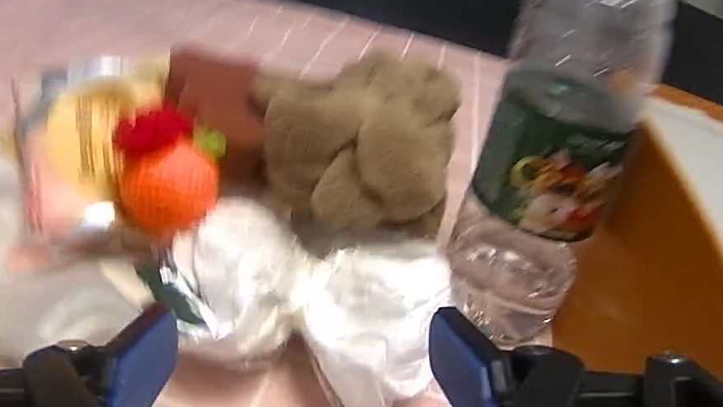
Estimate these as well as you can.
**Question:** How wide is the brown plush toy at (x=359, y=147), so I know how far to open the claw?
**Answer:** 86 millimetres.

